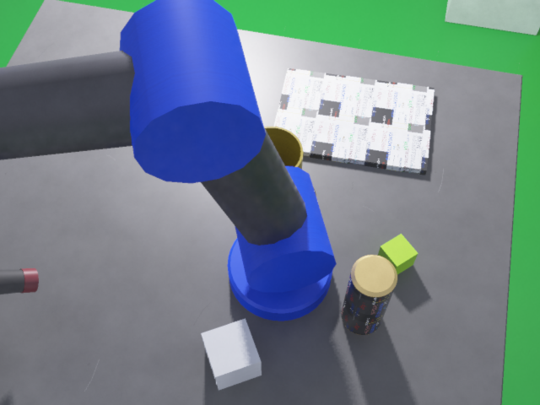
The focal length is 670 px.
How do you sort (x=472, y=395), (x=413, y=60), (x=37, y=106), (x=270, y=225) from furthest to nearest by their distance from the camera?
1. (x=413, y=60)
2. (x=472, y=395)
3. (x=270, y=225)
4. (x=37, y=106)

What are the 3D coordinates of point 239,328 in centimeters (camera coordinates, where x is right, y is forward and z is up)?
(-3.8, 81.7, -15.5)

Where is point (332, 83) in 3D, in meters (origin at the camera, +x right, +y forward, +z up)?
(0.100, 1.077, 0.192)

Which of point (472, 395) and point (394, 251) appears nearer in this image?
point (472, 395)

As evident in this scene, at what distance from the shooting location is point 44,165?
101.0cm

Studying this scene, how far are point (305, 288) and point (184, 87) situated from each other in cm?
43.6

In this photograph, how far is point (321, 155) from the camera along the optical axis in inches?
39.62

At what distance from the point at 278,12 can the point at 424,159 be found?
1.299 meters

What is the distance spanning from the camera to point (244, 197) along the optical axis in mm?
647

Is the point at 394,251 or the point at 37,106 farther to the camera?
the point at 394,251

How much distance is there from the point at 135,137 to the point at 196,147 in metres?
0.051

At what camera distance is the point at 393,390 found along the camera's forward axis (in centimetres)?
83.6

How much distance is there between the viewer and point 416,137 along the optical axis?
3.349 ft

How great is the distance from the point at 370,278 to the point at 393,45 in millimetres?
1458

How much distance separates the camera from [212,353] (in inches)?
31.53

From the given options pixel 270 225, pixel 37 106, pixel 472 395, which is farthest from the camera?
pixel 472 395

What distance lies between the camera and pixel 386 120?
103.8 centimetres

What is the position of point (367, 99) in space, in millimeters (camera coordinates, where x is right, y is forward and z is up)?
(154, 1060, 163)

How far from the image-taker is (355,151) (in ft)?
3.309

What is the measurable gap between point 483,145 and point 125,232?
0.552 meters

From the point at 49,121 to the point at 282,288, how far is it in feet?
1.236

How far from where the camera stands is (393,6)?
2.168m

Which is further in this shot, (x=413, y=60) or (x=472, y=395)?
(x=413, y=60)
